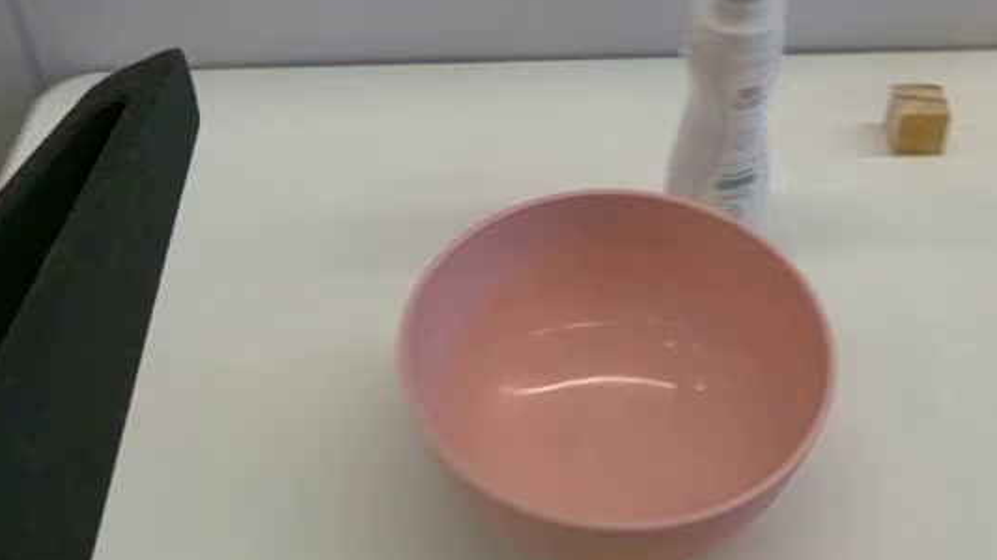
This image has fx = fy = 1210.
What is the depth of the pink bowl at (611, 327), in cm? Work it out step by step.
Physical size ≈ 13.7 cm
Edges: (486, 497), (750, 233)
Apparent size = √((750 - 486)² + (497 - 233)²) = 373 px
Distance = focal length × physical size / apparent size = 1210 × 13.7 / 373 = 44.4 cm
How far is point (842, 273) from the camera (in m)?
0.540
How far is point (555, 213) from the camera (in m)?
0.470
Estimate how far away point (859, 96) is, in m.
0.640
